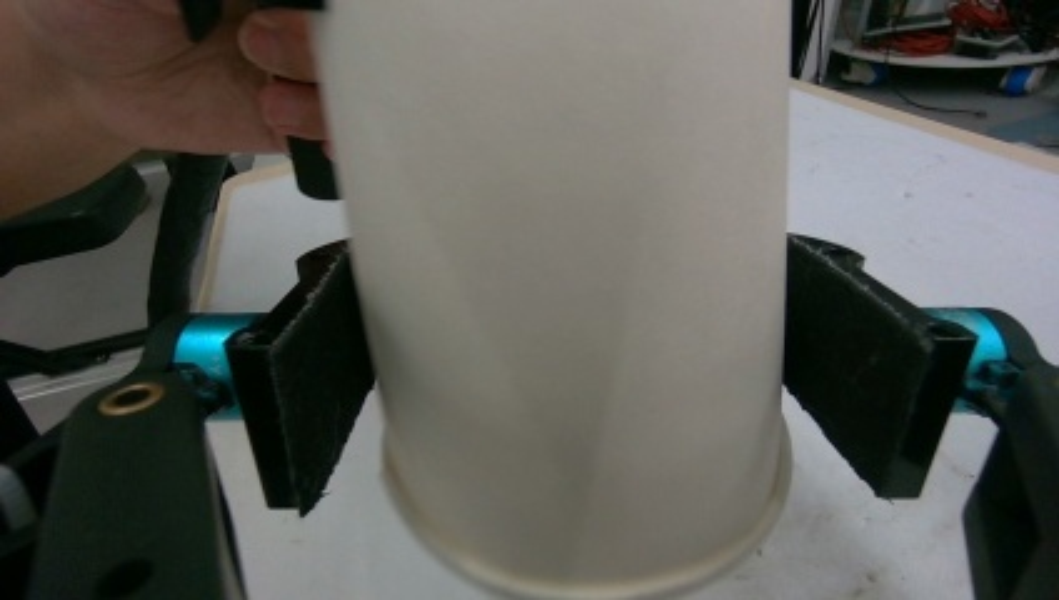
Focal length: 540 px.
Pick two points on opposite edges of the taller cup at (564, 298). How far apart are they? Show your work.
Actual span ≈ 6.8 cm
Endpoints: (363, 298), (783, 298)
Span in the image = 783 − 363 = 420 px
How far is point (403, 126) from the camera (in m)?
0.071
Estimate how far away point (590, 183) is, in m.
0.068
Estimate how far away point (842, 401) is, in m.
0.088
